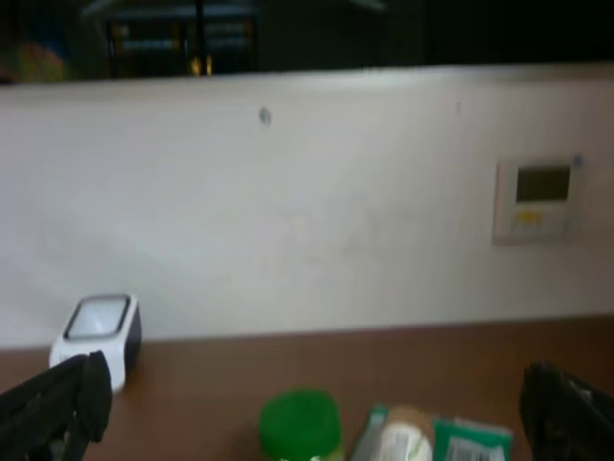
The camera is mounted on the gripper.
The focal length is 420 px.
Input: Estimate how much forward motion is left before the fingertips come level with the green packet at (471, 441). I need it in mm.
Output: 205
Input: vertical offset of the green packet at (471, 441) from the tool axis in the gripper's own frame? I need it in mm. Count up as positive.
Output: -278
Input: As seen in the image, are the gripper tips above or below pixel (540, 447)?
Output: above
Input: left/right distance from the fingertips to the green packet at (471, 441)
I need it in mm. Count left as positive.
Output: -159
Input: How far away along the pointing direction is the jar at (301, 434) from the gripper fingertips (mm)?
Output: 146
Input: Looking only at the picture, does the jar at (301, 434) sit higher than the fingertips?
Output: no
